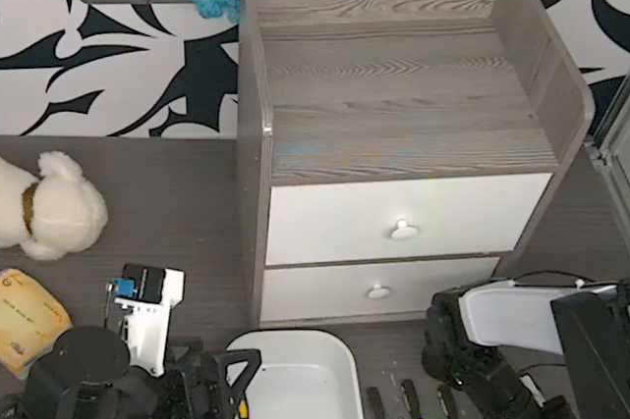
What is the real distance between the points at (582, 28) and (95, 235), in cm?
78.2
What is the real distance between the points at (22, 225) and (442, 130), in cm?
57.3
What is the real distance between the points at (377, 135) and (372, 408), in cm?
34.8
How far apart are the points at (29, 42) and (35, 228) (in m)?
0.298
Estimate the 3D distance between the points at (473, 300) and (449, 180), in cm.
13.0
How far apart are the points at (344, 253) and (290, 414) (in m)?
0.218
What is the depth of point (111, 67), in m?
1.152
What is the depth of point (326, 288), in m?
0.933
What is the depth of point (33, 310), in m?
0.977
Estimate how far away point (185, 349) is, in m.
0.720
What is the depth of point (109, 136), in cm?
125.2
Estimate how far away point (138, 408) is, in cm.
59.9
